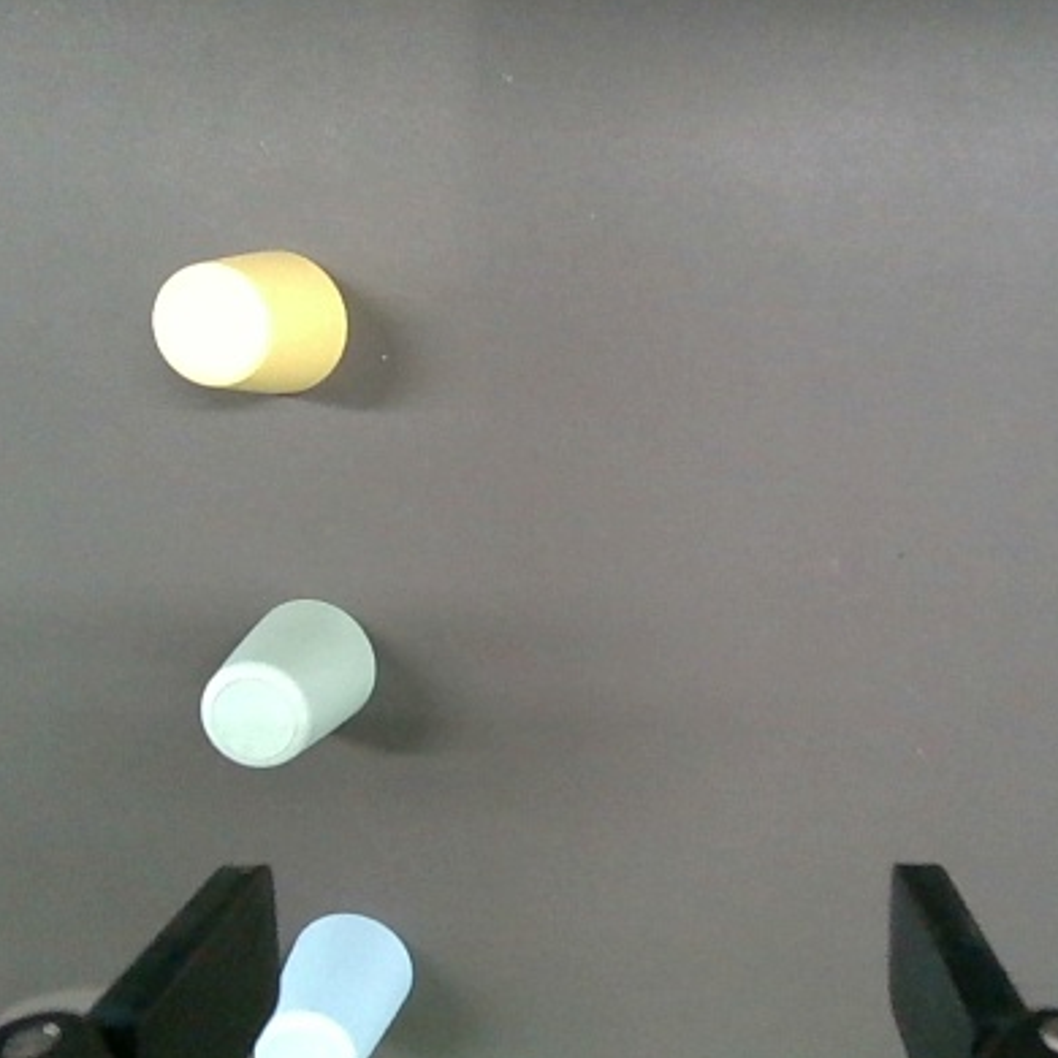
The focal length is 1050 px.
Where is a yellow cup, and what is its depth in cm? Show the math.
Position in the image: (253, 324)
Edge pixels: (249, 253), (249, 392)
Apparent span = 392 − 253 = 139 px
Physical span ≈ 6.8 cm
Depth = focal length × physical span / apparent span = 1050 × 6.8 / 139 = 51.4 cm
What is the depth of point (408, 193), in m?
0.547
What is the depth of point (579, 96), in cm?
53.3
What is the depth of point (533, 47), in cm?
52.9
